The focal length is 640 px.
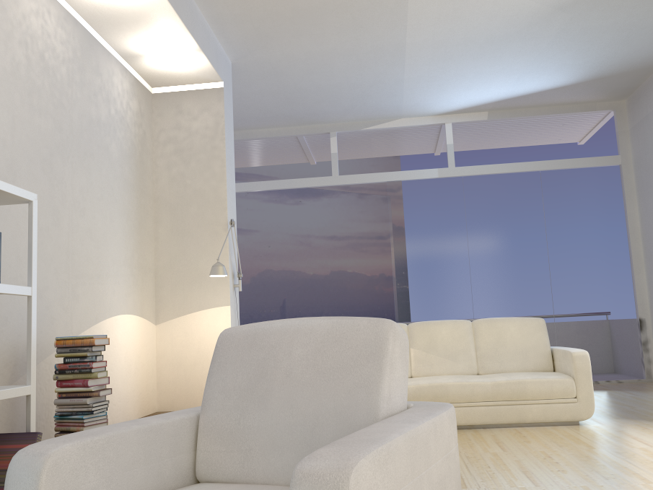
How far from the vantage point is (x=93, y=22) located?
16.1 ft

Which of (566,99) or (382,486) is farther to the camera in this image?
(566,99)

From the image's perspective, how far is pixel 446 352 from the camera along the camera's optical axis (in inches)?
221

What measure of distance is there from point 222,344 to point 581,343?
273 inches

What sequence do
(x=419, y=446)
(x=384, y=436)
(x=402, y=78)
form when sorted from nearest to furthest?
(x=384, y=436) → (x=419, y=446) → (x=402, y=78)

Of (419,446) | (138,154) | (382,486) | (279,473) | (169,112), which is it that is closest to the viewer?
(382,486)

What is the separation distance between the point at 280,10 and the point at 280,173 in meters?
8.94

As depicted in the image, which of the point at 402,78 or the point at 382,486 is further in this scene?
the point at 402,78

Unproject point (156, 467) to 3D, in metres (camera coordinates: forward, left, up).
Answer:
(1.83, 0.49, -0.64)

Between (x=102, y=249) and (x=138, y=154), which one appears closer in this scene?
(x=102, y=249)

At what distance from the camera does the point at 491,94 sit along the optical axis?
7833 mm

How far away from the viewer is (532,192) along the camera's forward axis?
8303 mm

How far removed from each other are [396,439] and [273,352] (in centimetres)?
65

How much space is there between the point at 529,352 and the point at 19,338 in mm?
4007

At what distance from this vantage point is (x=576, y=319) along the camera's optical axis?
317 inches

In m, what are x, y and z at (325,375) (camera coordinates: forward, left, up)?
(1.86, 0.00, -0.38)

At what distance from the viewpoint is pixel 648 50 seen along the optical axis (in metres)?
6.79

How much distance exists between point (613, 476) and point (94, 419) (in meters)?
2.86

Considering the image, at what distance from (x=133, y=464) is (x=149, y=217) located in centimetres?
441

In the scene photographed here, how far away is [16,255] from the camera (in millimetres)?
3762

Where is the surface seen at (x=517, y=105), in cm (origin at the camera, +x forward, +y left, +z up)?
(830, -248, 180)

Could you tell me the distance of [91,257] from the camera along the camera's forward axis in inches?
185

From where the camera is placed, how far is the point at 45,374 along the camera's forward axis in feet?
13.1
